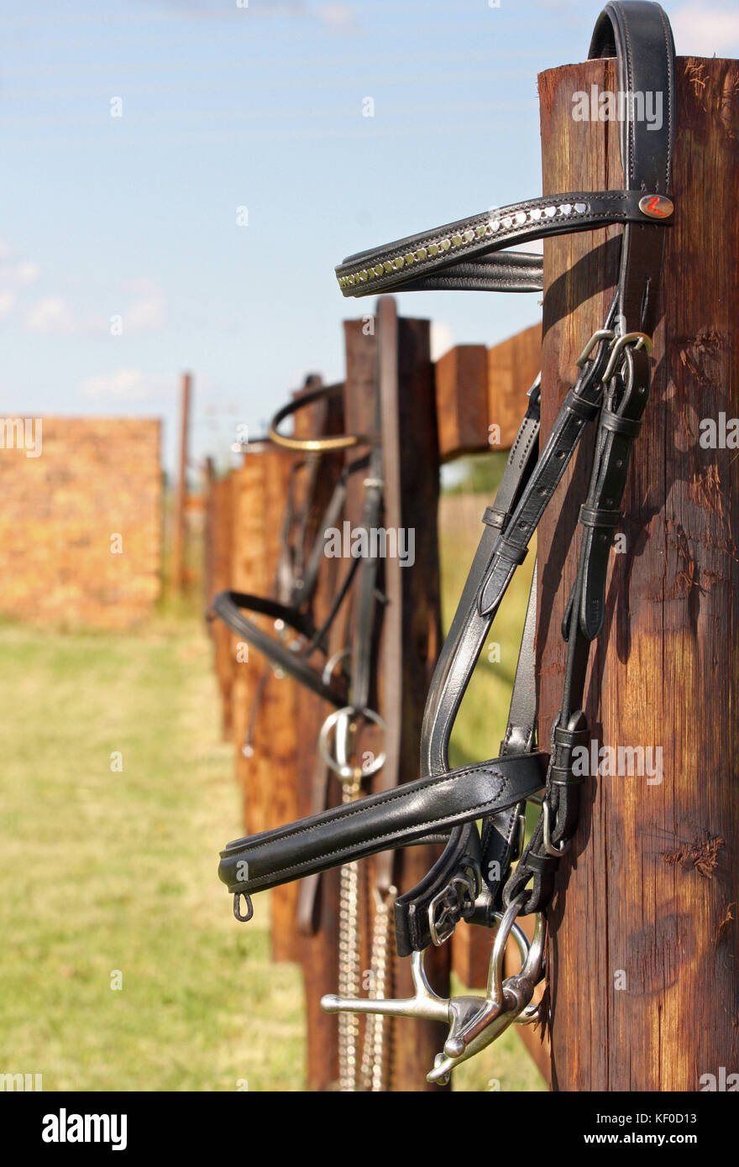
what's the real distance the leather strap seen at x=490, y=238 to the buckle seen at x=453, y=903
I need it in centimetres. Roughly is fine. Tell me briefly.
Just about 39 cm.
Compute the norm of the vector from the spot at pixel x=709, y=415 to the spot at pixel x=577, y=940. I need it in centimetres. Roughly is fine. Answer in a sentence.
It comes to 31 cm.
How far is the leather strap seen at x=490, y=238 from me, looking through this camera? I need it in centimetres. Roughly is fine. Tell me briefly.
Looks like 97 cm.
